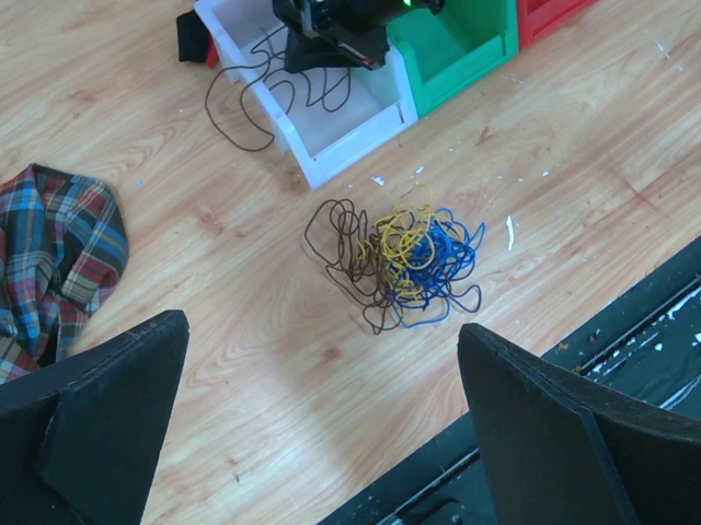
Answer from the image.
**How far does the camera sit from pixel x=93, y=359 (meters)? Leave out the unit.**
0.097

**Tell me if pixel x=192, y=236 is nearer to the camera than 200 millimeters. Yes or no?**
No.

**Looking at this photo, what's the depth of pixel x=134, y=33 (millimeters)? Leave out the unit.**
467

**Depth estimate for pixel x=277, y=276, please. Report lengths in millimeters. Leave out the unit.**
445

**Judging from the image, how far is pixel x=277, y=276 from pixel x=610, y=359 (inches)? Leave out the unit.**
12.9

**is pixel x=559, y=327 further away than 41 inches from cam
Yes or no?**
No.

